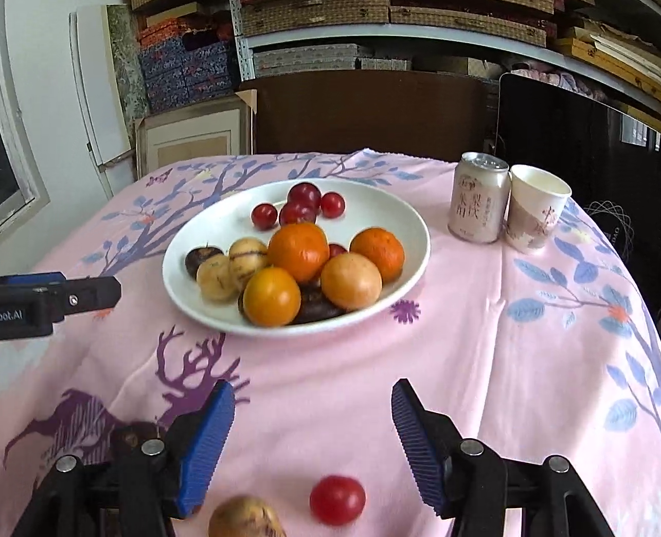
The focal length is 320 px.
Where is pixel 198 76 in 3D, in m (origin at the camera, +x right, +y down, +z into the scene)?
(-0.568, -0.882, 1.143)

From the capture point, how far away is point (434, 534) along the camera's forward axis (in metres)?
0.12

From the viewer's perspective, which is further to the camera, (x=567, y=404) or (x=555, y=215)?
(x=555, y=215)

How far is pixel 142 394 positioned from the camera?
198 mm

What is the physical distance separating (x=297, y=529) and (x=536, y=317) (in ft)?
0.81

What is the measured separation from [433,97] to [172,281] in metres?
1.00

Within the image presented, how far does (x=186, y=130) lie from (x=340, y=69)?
67.4 centimetres

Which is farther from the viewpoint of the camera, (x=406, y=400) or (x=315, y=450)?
(x=315, y=450)

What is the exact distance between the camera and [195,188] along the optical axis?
1.630 feet

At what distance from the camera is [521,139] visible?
2.638ft

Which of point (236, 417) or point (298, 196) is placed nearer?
point (236, 417)

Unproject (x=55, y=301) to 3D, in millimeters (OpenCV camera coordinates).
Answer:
(-119, 10, 99)

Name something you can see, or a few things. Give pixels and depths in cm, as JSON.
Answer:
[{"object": "smooth red tomato", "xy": [337, 500], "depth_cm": 12.5}, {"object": "glossy white plate", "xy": [390, 201], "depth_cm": 34.8}, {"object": "can", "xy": [476, 199], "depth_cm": 30.1}, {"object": "bench", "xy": [493, 345], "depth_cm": 21.8}, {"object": "paper cup", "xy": [537, 209], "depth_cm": 27.1}]

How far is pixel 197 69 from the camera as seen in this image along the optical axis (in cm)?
112.4

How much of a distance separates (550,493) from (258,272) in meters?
0.19

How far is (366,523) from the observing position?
0.425 feet

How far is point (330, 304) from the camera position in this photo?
0.22 metres

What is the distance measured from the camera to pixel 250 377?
0.21 metres
